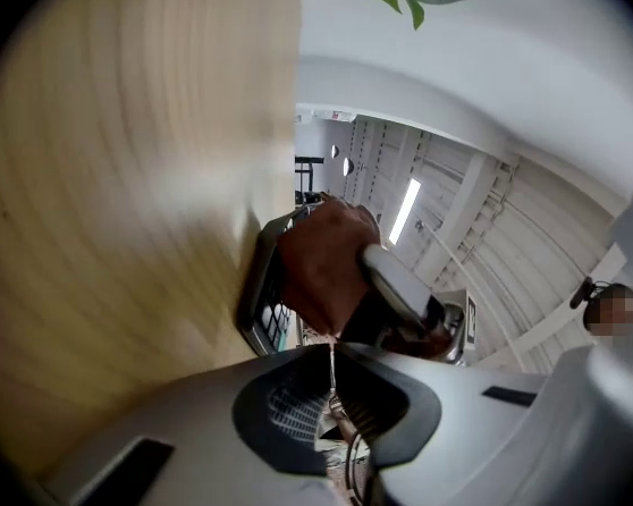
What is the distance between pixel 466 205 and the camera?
1666mm

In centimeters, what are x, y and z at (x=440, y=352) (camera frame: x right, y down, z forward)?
(11.2, 9.0, 11.9)

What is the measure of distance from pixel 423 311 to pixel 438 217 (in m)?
3.21

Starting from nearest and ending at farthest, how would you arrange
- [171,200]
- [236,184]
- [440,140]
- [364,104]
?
[171,200]
[236,184]
[364,104]
[440,140]

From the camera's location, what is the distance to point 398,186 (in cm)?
349.1

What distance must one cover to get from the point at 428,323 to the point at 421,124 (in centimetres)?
143.4

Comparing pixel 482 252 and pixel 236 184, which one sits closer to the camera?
pixel 236 184

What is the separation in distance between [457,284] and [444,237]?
0.81m

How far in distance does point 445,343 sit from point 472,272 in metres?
2.71

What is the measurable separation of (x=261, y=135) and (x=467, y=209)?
255.1 cm

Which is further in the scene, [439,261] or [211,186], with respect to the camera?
[439,261]

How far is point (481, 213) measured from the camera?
1680 mm

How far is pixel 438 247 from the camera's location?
2.26 metres

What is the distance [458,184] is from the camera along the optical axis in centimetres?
203.2

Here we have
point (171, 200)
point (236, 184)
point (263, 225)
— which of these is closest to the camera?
point (171, 200)

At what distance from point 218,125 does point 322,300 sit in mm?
126

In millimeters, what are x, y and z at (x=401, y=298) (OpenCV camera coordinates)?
(67, 36, 123)

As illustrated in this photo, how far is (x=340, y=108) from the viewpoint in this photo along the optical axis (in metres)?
0.97

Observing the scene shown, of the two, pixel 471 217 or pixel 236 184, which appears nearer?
pixel 236 184

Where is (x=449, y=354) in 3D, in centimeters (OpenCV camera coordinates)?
(11.8, 9.1, 11.3)

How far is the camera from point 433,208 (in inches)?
103.80

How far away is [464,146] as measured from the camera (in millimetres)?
1792

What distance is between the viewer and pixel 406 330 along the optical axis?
13.9 cm
